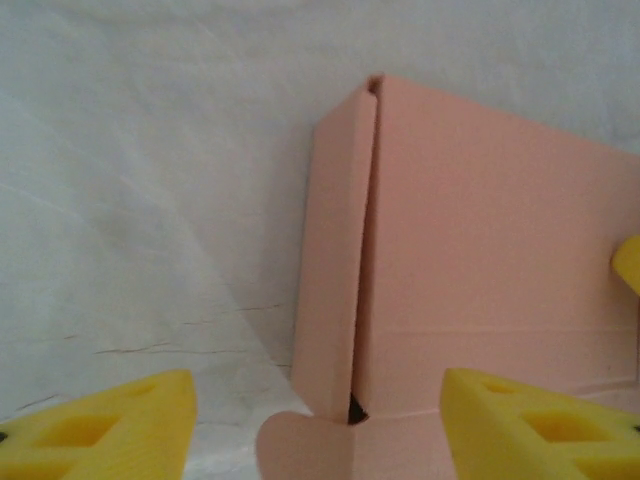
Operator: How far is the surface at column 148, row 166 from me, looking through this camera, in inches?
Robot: The camera is 5.0 in from the surface at column 148, row 166.
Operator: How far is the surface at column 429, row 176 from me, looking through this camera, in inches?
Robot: The camera is 4.8 in from the surface at column 429, row 176.
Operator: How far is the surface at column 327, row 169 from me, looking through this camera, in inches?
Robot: The camera is 5.3 in from the surface at column 327, row 169.
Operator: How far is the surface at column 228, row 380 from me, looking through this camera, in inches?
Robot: The camera is 5.5 in from the surface at column 228, row 380.
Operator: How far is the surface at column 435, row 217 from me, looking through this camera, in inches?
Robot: The camera is 4.8 in from the surface at column 435, row 217.
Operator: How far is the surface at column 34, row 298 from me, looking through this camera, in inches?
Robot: The camera is 4.5 in from the surface at column 34, row 298.
